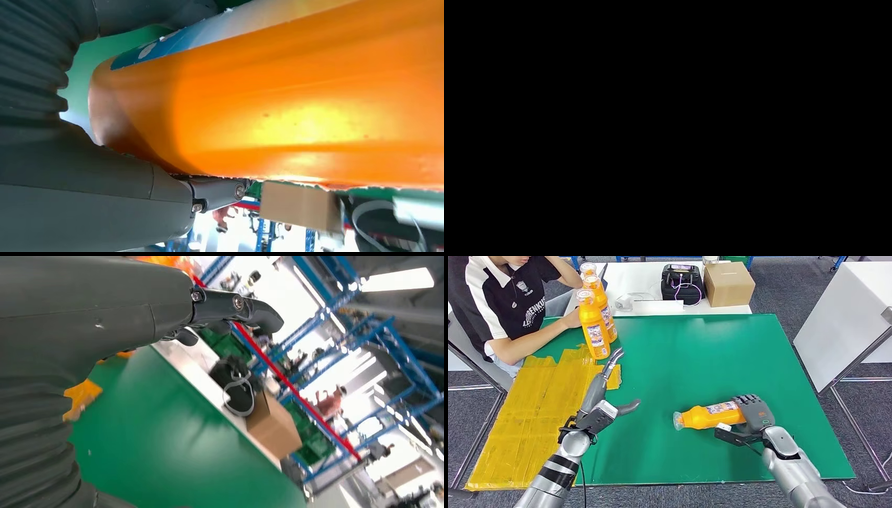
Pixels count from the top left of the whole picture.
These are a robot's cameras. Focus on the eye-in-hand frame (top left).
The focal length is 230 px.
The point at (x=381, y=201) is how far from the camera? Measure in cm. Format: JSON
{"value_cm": 54.9}
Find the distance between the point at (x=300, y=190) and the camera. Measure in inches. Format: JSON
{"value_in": 26.7}
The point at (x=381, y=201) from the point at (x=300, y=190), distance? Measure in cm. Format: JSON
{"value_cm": 20.2}
